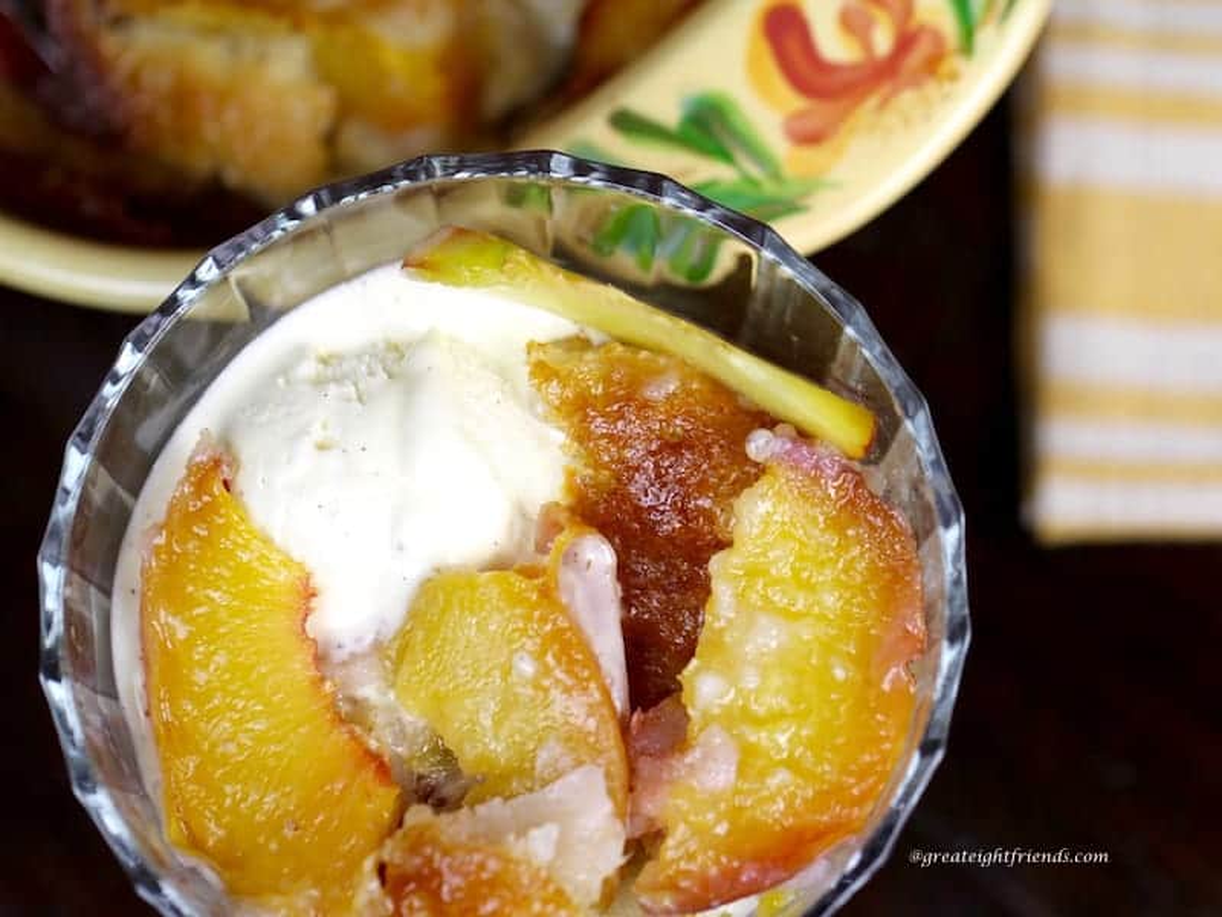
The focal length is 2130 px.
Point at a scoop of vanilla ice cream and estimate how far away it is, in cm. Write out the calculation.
Pixel: (390, 476)
Edge pixels: (255, 518), (555, 430)
Size in pixels = √((555 - 255)² + (518 - 430)²) = 313 px
True size ≈ 3.3 cm
Depth = focal length × true size / size in pixels = 2130 × 3.3 / 313 = 22.5 cm
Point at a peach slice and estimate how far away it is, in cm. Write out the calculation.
Pixel: (642, 329)
Edge pixels: (422, 242), (871, 430)
Size in pixels = √((871 - 422)² + (430 - 242)²) = 487 px
True size ≈ 5.3 cm
Depth = focal length × true size / size in pixels = 2130 × 5.3 / 487 = 23.2 cm
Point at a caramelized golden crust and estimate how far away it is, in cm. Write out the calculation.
Pixel: (649, 485)
Edge pixels: (625, 347), (677, 686)
Size in pixels = √((677 - 625)² + (686 - 347)²) = 343 px
True size ≈ 3.6 cm
Depth = focal length × true size / size in pixels = 2130 × 3.6 / 343 = 22.4 cm
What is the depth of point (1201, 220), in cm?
29.9
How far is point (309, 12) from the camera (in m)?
0.269
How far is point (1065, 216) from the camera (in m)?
0.297
